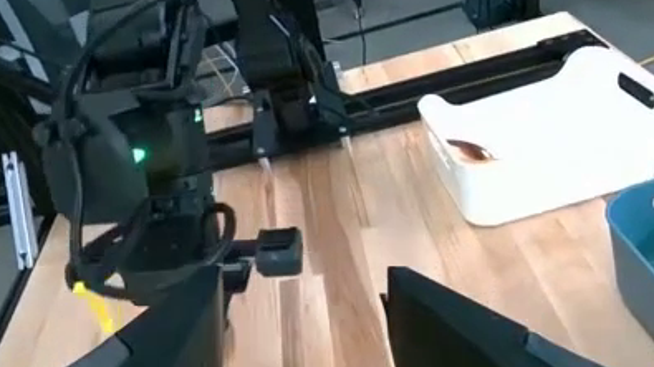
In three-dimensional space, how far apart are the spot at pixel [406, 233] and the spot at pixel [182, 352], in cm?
Approximately 48.8 cm
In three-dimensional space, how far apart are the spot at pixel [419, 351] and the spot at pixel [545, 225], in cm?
Approximately 46.5 cm
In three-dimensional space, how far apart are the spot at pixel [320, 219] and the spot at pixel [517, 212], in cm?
Approximately 19.6 cm
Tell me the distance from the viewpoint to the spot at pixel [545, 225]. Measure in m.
Approximately 0.517 m
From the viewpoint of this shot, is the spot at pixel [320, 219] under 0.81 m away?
Yep
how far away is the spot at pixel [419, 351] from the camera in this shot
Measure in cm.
Approximately 9.0 cm
